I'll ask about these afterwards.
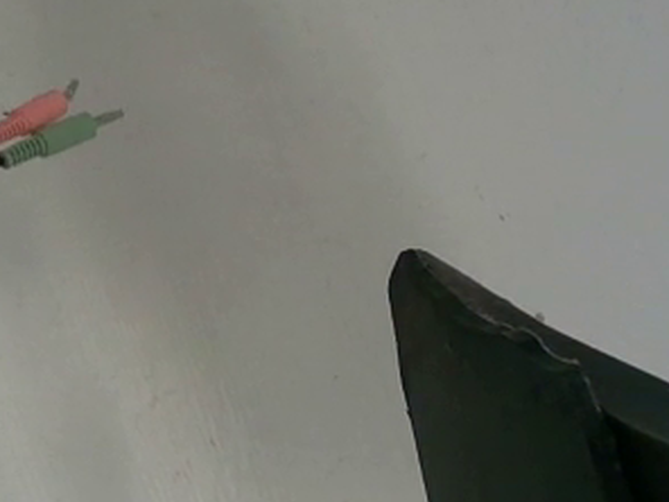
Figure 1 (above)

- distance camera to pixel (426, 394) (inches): 5
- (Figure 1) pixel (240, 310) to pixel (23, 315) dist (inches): 4
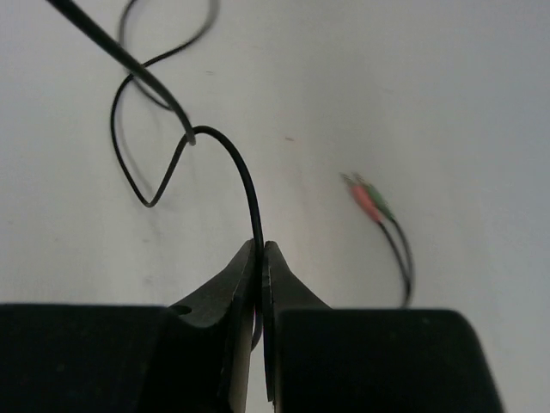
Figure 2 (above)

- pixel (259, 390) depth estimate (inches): 3
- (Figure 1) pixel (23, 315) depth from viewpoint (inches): 16
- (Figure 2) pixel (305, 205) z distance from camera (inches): 10
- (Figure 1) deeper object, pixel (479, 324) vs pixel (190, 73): pixel (190, 73)
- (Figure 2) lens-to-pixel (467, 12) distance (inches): 11
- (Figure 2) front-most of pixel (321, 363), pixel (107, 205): pixel (321, 363)
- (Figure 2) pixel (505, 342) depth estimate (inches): 10
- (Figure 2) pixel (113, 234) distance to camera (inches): 10
